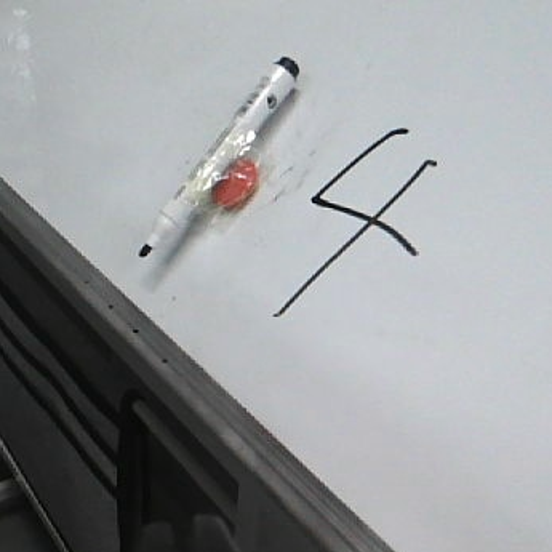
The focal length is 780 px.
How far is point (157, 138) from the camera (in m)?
0.49
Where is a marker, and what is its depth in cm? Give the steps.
Pixel: (175, 216)
Opposite edges: (147, 255), (293, 60)
Span in pixels = √((293 − 147)² + (255 − 60)²) = 244 px
Actual span ≈ 12.7 cm
Depth = focal length × actual span / span in pixels = 780 × 12.7 / 244 = 40.6 cm
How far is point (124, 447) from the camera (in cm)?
56.1
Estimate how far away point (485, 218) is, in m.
0.33
